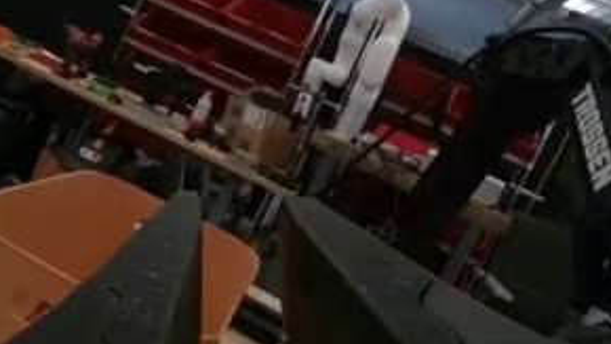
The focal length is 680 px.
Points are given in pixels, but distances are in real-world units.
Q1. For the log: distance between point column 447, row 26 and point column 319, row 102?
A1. 218 cm

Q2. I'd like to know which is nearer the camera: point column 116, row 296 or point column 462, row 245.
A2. point column 116, row 296

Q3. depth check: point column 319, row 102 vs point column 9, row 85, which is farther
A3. point column 9, row 85

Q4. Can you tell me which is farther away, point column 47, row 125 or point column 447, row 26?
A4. point column 447, row 26

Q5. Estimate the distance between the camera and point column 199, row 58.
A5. 381 cm

